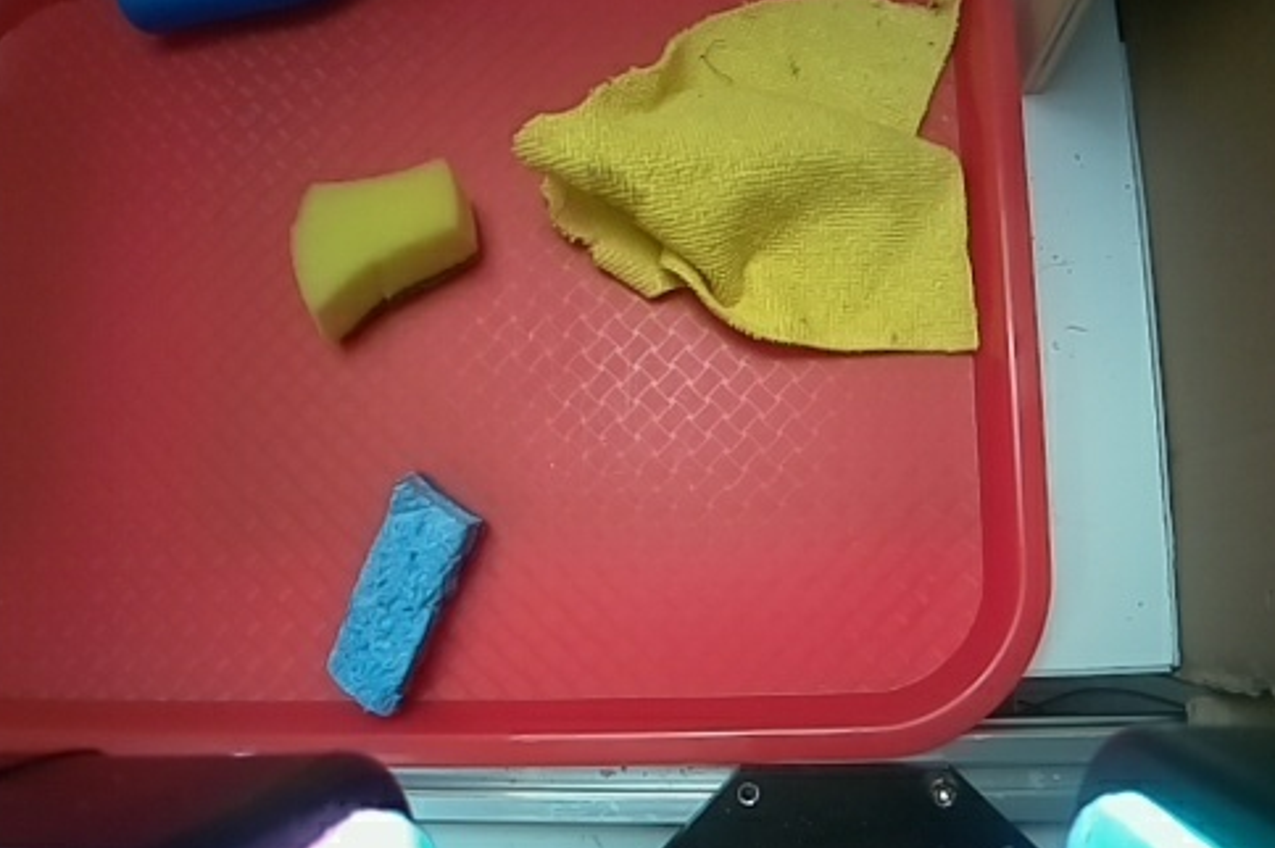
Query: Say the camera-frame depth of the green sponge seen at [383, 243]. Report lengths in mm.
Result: Approximately 267 millimeters
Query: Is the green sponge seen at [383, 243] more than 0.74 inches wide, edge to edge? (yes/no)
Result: Yes
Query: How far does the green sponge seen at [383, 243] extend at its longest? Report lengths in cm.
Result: Approximately 6.0 centimeters
